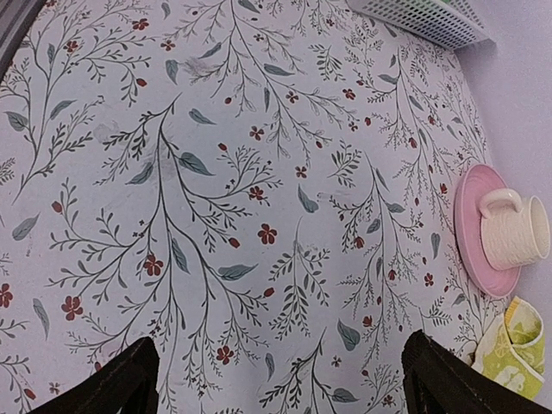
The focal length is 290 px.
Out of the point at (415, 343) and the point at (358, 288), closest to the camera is the point at (415, 343).
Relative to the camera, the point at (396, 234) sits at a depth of 29.6 cm.
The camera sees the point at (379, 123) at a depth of 32.9 cm.
